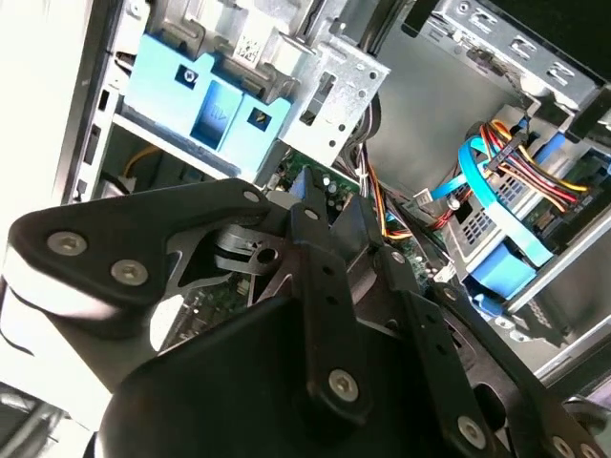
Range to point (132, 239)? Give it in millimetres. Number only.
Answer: 76
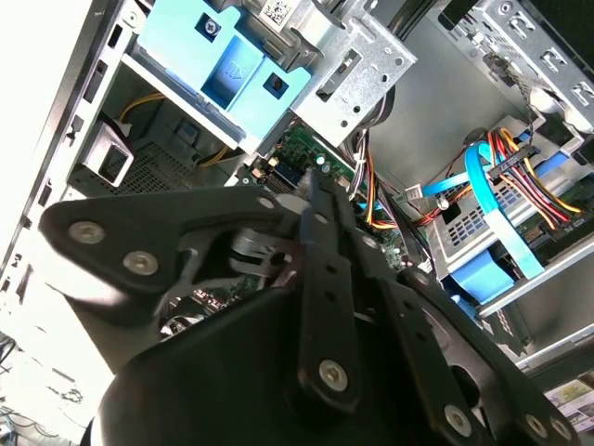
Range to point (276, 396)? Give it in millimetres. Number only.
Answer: 64
